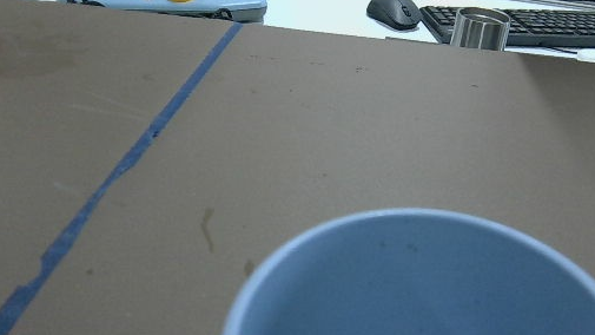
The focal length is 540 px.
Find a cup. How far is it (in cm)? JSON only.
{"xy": [480, 28], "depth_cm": 56.2}
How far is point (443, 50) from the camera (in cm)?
53.7
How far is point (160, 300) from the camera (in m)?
0.239
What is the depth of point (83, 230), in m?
0.272
